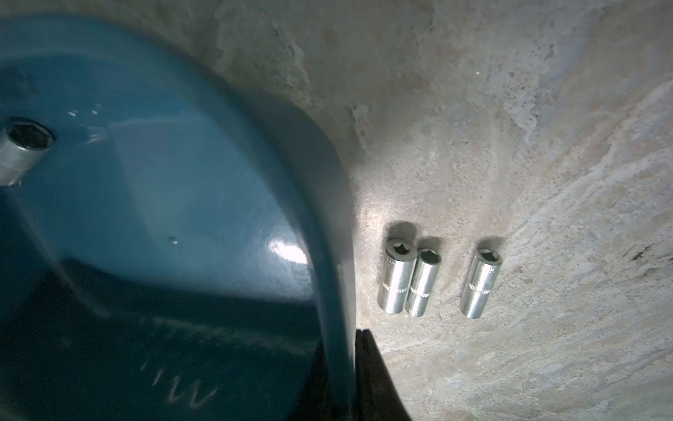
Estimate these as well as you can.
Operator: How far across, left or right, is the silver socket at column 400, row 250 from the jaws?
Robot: right: 3.6 cm
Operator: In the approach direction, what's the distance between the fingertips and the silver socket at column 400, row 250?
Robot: approx. 5.9 cm
